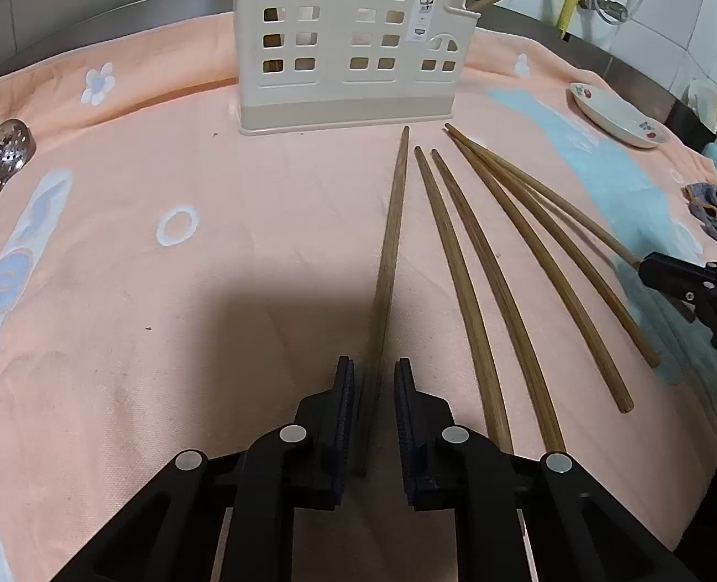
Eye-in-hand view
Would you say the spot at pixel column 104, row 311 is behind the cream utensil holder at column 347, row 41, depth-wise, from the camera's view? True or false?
false
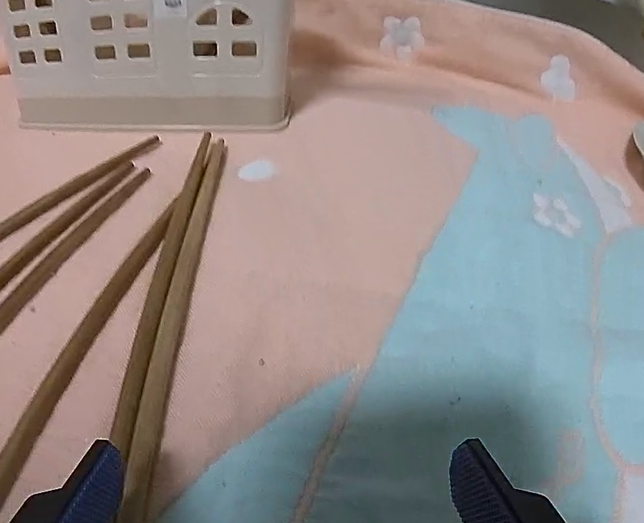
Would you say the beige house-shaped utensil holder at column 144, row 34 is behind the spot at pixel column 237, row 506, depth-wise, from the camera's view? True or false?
true
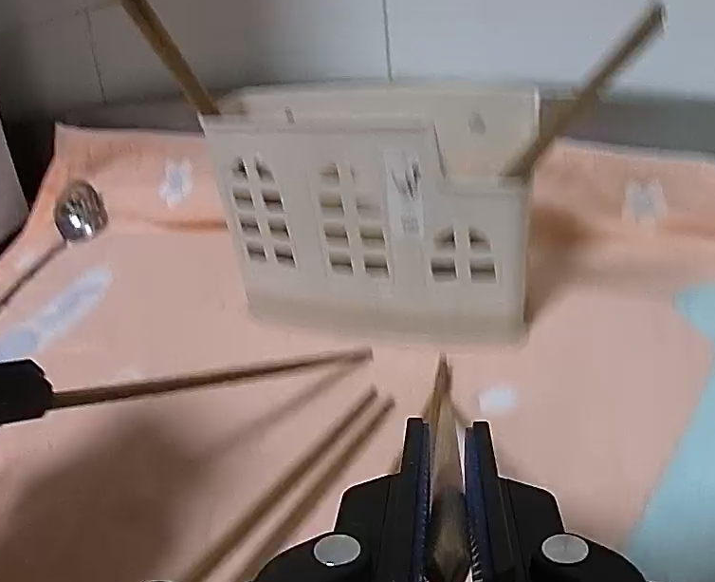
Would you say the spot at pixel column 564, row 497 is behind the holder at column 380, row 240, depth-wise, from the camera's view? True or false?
false
